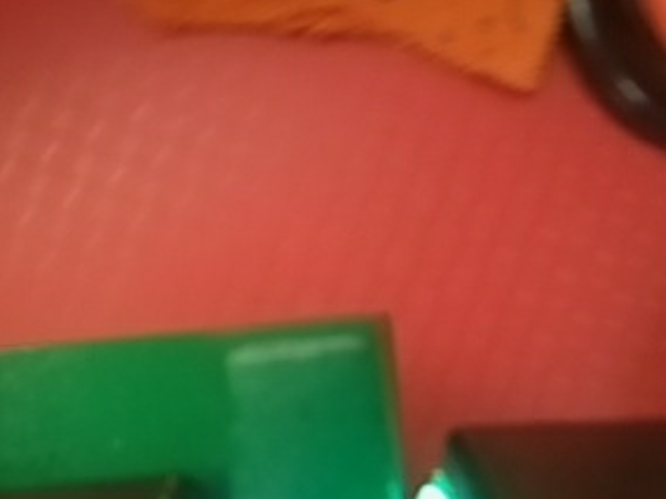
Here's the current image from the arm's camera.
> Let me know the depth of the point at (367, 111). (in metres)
0.186 metres
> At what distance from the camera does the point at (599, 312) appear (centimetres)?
19.4 centimetres
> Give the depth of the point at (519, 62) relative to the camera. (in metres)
0.182 metres
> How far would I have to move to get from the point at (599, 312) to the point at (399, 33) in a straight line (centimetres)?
8.5 centimetres
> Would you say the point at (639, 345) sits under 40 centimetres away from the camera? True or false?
True
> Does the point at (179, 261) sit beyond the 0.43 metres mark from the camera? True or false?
False
